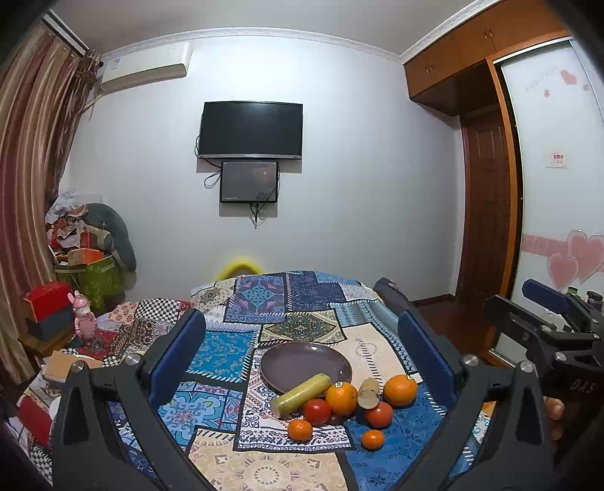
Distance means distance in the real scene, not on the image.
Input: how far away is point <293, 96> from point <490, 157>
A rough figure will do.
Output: Roughly 1.9m
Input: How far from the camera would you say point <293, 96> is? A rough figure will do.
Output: Roughly 1.5m
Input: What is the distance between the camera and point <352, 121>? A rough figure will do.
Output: Roughly 1.7m
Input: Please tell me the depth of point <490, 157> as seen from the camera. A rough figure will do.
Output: Roughly 1.5m
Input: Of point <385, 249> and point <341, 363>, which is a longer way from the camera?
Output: Point <385, 249>
